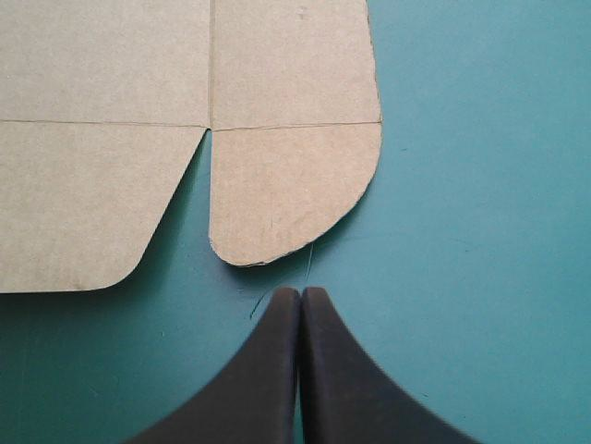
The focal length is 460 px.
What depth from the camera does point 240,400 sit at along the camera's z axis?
6.9 centimetres

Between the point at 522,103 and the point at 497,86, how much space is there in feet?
0.05

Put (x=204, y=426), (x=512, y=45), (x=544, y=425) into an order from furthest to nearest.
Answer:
(x=512, y=45) → (x=544, y=425) → (x=204, y=426)

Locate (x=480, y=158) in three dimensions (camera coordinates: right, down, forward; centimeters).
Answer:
(9.5, -2.1, 23.5)

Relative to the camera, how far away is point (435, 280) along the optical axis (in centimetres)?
21.3

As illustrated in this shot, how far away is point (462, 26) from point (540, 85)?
0.06m

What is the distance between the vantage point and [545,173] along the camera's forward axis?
231 millimetres

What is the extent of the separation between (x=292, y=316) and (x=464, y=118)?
18.3cm

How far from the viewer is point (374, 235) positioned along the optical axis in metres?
0.22

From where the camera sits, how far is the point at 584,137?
0.782 ft

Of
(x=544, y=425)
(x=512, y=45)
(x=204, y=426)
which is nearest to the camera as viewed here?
(x=204, y=426)

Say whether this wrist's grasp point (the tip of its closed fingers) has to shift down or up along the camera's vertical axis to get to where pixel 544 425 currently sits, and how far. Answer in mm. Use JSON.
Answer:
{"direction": "down", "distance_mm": 59}

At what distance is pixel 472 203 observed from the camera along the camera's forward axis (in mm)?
226

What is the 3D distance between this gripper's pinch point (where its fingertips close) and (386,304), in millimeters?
97

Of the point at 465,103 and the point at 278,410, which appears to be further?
the point at 465,103

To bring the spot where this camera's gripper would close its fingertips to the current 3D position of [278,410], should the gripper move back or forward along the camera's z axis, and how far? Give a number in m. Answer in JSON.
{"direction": "back", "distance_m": 0.055}

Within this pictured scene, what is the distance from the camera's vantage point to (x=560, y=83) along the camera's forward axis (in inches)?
9.87

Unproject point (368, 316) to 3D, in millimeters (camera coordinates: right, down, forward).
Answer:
(34, 53, 208)

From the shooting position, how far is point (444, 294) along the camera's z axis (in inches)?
8.29

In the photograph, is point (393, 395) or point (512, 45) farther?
point (512, 45)

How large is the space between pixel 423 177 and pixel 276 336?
16.1 centimetres

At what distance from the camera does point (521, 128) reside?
0.790 feet

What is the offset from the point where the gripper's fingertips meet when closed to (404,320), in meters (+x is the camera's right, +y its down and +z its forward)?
(0.048, 0.022, 0.084)

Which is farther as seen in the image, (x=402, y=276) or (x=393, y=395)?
(x=402, y=276)

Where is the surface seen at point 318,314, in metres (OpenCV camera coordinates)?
(0.005, 0.025, 0.101)

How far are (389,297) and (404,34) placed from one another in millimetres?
152
